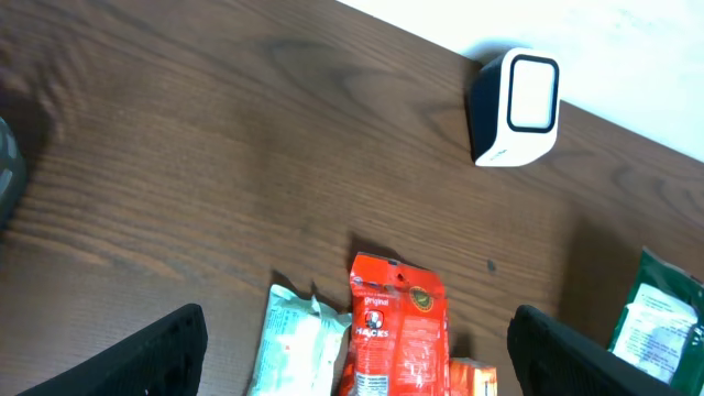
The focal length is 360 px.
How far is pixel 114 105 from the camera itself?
0.327m

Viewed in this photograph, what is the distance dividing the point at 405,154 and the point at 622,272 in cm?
36.3

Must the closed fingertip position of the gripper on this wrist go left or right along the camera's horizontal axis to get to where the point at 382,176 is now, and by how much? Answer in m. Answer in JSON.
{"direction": "right", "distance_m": 0.033}

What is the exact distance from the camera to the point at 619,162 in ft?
1.783

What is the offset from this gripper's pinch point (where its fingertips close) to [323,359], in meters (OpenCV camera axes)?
(-0.026, 0.108, 0.219)

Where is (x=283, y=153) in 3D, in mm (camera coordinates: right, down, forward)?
(-73, -47, 371)

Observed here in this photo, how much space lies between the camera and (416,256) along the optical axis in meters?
0.398

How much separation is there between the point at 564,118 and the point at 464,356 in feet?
1.219

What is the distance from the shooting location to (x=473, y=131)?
447 millimetres

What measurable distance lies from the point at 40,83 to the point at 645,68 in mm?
663

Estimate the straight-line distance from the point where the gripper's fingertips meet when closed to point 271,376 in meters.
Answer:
0.248

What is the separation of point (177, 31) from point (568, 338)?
414mm

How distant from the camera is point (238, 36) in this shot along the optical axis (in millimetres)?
380

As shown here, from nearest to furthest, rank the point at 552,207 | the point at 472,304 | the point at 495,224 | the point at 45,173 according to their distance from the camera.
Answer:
1. the point at 45,173
2. the point at 472,304
3. the point at 495,224
4. the point at 552,207

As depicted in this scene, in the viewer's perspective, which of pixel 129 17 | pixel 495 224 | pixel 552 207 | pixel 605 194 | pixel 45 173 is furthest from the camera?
pixel 605 194

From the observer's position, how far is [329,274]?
362mm

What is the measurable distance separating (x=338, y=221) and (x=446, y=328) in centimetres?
15.6

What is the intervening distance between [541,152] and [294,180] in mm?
293

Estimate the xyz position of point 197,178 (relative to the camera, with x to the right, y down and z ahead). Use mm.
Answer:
(-148, -19, 338)

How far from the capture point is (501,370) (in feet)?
1.329

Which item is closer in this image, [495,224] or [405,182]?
[405,182]

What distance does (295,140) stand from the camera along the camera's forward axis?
37.8 centimetres

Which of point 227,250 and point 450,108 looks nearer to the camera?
point 227,250

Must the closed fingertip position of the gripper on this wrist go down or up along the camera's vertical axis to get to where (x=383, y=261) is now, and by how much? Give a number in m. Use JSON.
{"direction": "down", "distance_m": 0.028}

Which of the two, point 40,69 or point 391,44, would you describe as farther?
point 391,44

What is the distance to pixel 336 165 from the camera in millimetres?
388

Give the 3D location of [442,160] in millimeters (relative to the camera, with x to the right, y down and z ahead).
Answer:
(108, -47, 435)
